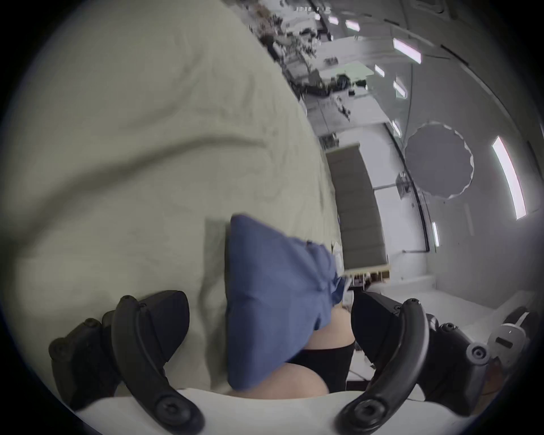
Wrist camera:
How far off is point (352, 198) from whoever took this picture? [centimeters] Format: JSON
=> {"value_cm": 124.0}
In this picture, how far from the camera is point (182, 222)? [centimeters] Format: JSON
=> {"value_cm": 9.3}
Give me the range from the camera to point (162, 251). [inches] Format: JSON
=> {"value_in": 3.0}
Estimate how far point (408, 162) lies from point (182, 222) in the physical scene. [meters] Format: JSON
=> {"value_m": 2.027}
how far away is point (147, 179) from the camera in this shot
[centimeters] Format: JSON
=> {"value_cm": 7.5}
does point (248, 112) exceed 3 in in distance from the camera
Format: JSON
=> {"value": true}
